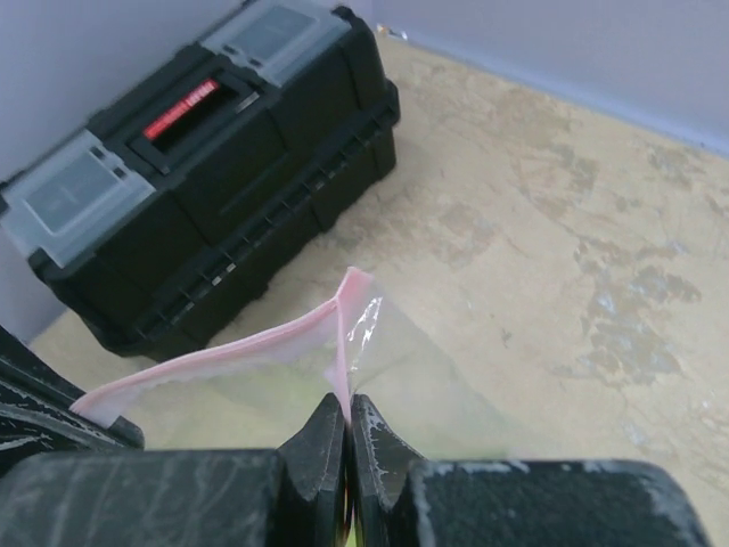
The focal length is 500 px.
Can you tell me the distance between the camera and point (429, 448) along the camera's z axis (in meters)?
0.47

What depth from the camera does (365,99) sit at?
0.54 metres

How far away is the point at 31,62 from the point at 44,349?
34.8 centimetres

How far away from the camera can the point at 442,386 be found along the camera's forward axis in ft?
1.65

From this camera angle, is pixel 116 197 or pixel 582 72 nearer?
pixel 116 197

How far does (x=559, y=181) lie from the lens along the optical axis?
23.75 inches

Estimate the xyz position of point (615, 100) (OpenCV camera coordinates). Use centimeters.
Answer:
(32.4, -22.2, 64.1)

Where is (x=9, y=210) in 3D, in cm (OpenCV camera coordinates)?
(-33.4, -5.9, 45.6)

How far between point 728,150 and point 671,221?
12.7 cm

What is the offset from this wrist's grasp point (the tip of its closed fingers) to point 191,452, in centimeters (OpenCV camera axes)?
(-0.7, -2.5, -11.2)

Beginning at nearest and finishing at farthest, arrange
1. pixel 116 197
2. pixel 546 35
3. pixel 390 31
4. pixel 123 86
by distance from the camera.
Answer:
1. pixel 116 197
2. pixel 123 86
3. pixel 546 35
4. pixel 390 31

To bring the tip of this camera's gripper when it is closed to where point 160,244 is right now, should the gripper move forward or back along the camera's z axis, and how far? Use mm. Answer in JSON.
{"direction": "forward", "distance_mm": 304}

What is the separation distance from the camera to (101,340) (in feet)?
1.56

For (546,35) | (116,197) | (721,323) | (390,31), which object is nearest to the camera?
(116,197)

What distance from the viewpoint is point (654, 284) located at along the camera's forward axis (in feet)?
1.69

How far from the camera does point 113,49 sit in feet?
1.86

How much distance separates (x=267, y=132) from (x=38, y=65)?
27.3 centimetres

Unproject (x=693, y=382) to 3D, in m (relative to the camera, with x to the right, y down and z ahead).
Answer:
(0.305, 0.101, 0.458)

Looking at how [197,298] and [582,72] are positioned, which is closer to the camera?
[197,298]

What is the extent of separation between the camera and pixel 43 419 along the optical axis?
16.6 cm

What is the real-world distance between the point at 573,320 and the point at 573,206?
0.485 feet

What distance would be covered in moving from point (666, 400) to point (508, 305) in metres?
0.17

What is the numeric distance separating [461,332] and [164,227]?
1.032 ft

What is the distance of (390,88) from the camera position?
563 millimetres

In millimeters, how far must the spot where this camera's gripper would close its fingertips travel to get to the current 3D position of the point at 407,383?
377

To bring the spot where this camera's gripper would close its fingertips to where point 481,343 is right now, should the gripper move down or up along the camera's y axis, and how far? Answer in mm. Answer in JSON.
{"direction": "down", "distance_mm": 36}
